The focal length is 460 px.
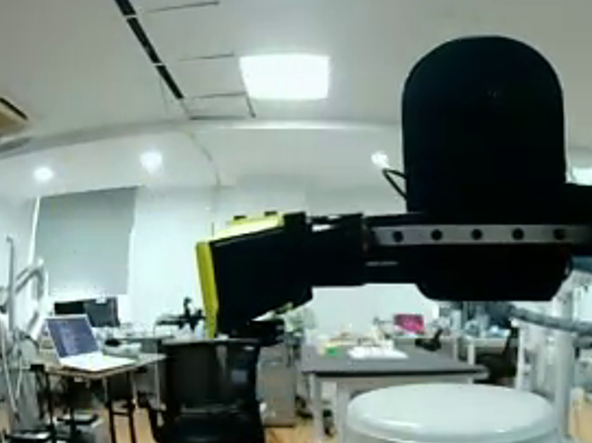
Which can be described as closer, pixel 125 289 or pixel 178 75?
pixel 178 75

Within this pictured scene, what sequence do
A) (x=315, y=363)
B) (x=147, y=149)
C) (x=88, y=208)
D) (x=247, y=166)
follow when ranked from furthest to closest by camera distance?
(x=88, y=208) > (x=247, y=166) > (x=147, y=149) > (x=315, y=363)

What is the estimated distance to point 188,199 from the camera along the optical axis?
4882 millimetres

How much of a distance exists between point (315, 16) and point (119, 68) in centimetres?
129.8

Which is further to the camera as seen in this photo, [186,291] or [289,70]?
[186,291]

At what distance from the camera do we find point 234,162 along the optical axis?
4261mm

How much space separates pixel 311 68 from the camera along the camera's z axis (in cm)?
273.5

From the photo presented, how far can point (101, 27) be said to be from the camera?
227.4cm

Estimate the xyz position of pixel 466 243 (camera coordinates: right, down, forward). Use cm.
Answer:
(6.7, 0.8, 17.4)

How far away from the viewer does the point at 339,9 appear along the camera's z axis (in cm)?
220.0

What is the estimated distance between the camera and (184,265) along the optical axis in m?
4.737

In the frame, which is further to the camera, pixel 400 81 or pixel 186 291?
pixel 186 291

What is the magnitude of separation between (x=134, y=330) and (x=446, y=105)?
4699 mm

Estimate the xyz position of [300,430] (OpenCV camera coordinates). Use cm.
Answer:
(-2.1, 167.8, 351.0)

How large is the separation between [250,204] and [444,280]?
4.618 m

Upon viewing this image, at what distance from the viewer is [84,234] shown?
16.173 feet

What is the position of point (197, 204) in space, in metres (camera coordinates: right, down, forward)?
(-1.046, -0.217, 4.861)

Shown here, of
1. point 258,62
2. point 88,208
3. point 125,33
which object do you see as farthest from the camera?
point 88,208

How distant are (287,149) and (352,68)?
128.2cm

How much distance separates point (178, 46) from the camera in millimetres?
2550

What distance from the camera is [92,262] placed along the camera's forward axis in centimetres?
485.7

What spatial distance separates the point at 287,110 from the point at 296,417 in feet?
8.474

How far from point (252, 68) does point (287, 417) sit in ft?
8.972
